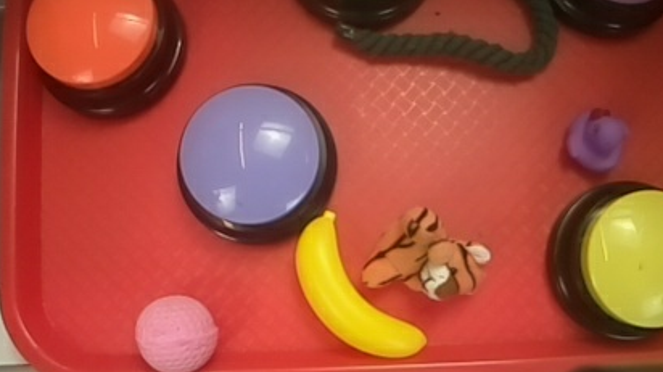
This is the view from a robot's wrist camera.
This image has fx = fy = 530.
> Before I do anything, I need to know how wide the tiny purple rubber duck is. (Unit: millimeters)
32
